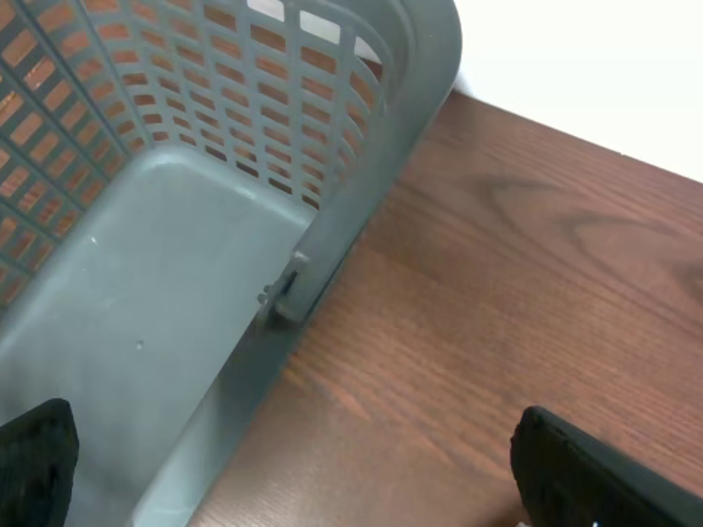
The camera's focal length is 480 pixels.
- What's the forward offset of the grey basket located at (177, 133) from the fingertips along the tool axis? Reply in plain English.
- In the gripper's forward direction, the gap from the tips to the grey basket located at (177, 133) measures 38 centimeters.
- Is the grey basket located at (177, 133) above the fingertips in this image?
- Yes.
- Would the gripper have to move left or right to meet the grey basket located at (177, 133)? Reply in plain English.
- Horizontally, the grey basket located at (177, 133) is offset from the gripper to the left.
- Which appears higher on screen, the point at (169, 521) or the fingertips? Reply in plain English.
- In the 2D image, the fingertips appear higher than the point at (169, 521).
